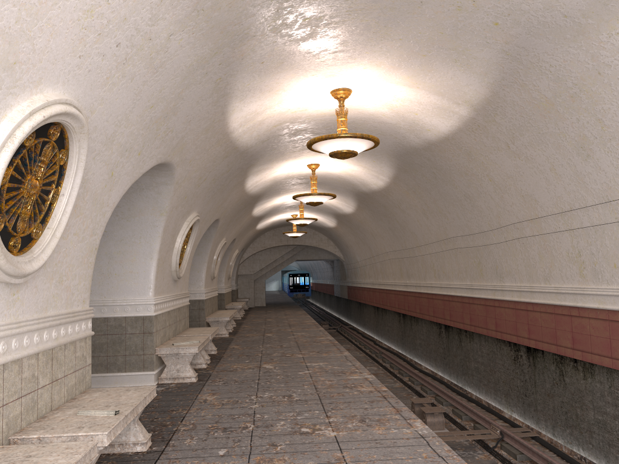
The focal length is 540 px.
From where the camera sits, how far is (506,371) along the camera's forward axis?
30.3ft

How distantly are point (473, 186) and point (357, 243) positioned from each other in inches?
489

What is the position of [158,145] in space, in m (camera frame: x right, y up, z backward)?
(-1.58, 0.90, -5.60)

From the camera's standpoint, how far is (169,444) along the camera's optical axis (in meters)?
4.79

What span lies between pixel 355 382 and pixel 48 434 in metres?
4.62

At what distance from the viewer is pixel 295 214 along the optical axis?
21.6 m

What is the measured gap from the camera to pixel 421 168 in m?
10.0

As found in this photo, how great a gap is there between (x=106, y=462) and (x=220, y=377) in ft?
11.9

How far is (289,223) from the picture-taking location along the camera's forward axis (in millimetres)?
25386

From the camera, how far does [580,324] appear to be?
6812mm

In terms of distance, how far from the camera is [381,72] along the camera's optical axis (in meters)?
6.74

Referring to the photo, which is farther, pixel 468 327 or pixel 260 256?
pixel 260 256

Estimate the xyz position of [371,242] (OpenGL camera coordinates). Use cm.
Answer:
(215, -37, -1864)

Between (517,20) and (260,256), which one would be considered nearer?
(517,20)

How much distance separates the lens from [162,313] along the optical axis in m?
8.29

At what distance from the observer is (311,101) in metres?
7.70

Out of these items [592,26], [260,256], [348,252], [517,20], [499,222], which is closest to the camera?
[592,26]

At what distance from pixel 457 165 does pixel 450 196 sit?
1.30 m

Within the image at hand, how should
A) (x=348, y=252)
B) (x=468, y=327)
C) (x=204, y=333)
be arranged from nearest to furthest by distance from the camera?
(x=204, y=333) → (x=468, y=327) → (x=348, y=252)

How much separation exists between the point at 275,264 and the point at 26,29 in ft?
83.2

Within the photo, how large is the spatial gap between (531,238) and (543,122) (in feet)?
7.34

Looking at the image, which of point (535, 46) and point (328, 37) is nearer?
point (535, 46)

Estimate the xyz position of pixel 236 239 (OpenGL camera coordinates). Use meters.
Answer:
(-2.56, -0.27, -18.86)
